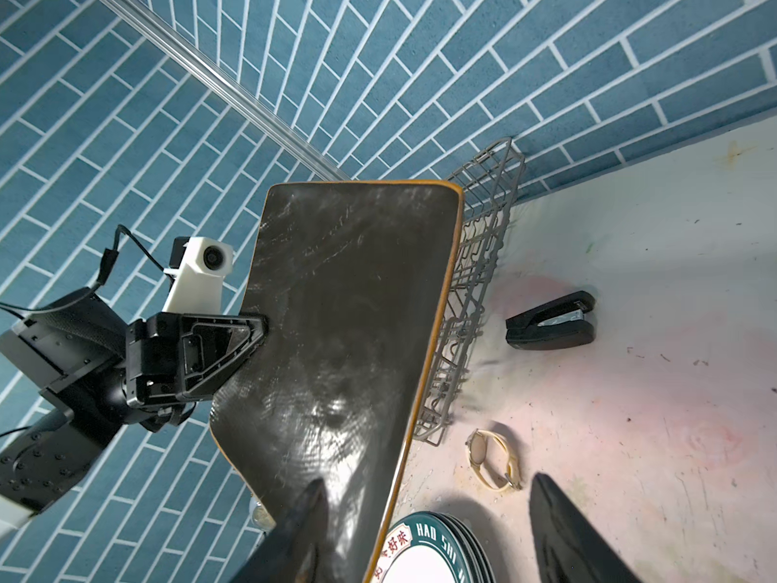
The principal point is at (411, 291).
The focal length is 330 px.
Please state where the black stapler is relative to the camera as three numbers (x, y, z) in cm, using axes x right, y down, z forward. (14.3, 2.6, 36.2)
